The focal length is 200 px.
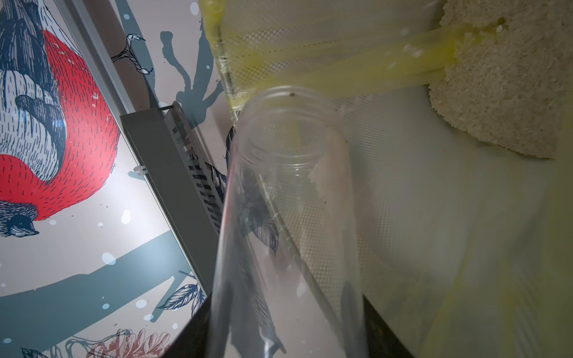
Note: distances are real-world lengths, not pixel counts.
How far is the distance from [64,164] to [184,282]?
28.4 cm

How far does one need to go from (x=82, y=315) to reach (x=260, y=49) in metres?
0.515

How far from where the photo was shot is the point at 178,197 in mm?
234

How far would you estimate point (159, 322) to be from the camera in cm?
40.7

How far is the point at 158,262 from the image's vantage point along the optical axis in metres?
0.393

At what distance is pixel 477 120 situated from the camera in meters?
0.233

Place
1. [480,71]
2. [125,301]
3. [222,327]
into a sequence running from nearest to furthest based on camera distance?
[222,327] → [480,71] → [125,301]

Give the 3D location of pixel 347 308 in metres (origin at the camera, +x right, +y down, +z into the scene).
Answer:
(0.024, 0.049, 0.079)

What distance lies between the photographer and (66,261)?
1.120ft

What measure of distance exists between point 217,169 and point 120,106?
17.8cm

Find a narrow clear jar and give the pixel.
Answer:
(288, 191)

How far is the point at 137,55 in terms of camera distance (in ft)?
1.107

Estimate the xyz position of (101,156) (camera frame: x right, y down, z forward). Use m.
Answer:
(-0.310, -0.029, 0.340)

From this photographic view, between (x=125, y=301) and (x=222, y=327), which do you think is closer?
(x=222, y=327)

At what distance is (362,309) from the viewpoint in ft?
0.244

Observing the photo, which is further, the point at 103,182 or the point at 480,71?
the point at 103,182

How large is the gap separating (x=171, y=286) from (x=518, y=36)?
59.0 cm

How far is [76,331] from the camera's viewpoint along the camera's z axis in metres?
0.359
